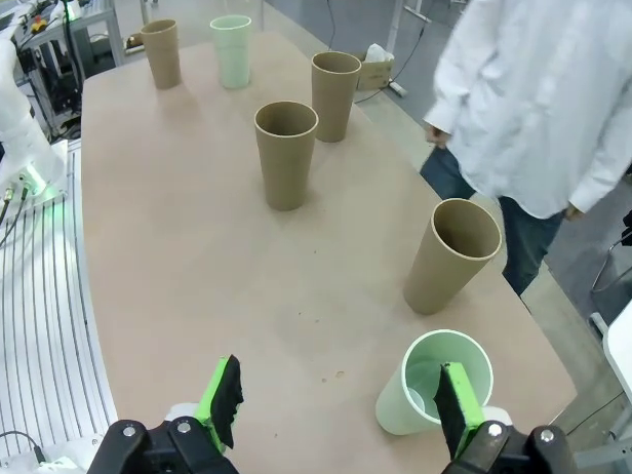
What's the z-distance of pixel <528, 97> from the camera? (in inches) No need to be exact. Answer in a sentence.
From where the picture was taken, pixel <528, 97> is about 23 in away.
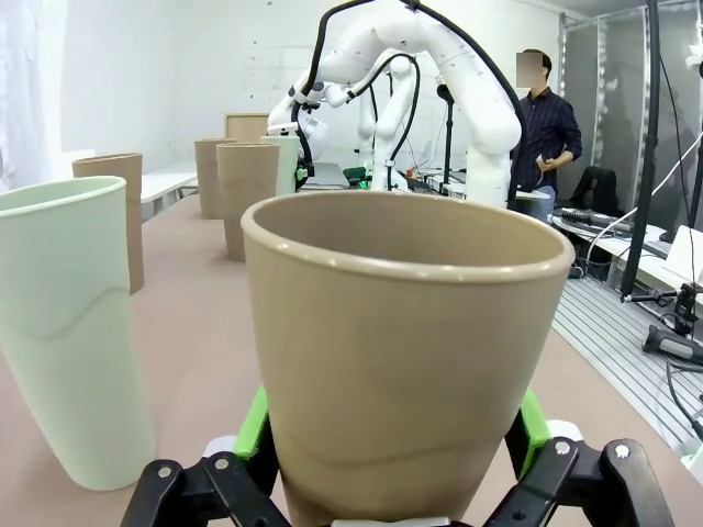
What's the z-distance of pixel <119, 433> from the camera? (in inches) No need to be exact. Answer in a sentence.
From where the picture was taken, pixel <119, 433> is about 7 in away.
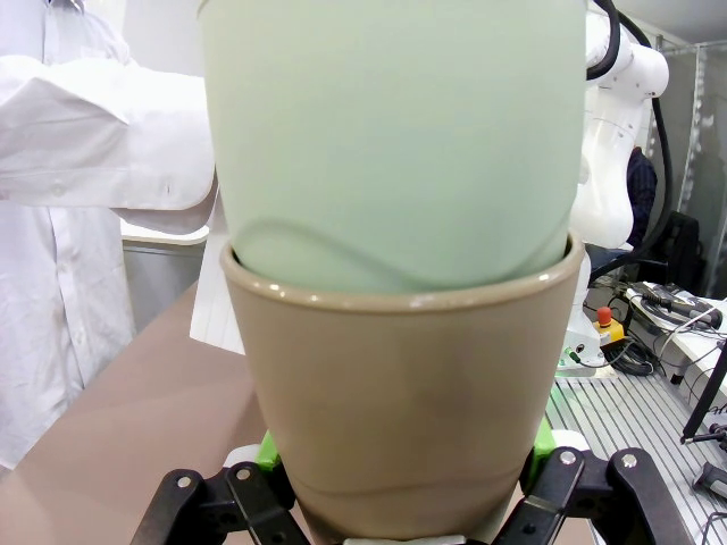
What's the z-distance of pixel <422, 494> from the camera? (in inches) No need to be exact. Answer in a sentence.
From where the picture was taken, pixel <422, 494> is about 3 in away.
